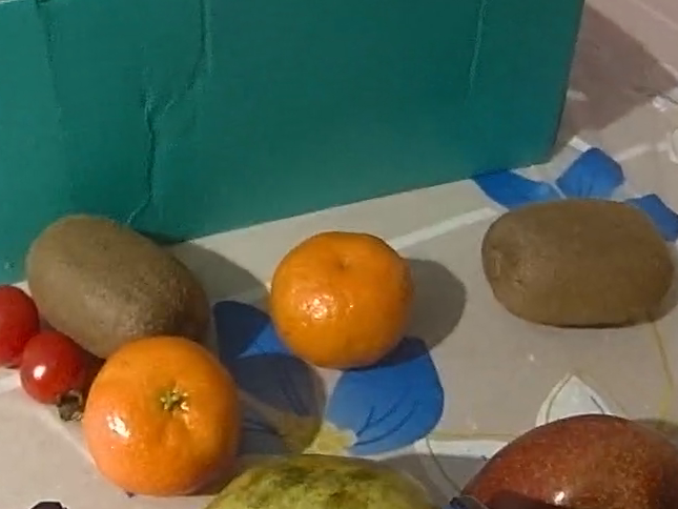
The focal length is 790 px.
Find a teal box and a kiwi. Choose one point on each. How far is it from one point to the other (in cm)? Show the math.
Teal box: at (182, 35), depth ~ 23.0 cm
Kiwi: at (105, 287), depth ~ 23.1 cm
Difference in the image plane ~ 8.1 cm
Depth difference = 23.1 - 23.0 = 0.1 cm
Total distance = sqrt(difference in the image plane**2 + depth difference**2) = sqrt(8.1**2 + 0.1**2) = 8.1 cm
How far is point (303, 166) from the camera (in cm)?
28.6
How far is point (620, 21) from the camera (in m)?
0.437
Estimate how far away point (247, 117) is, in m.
0.260
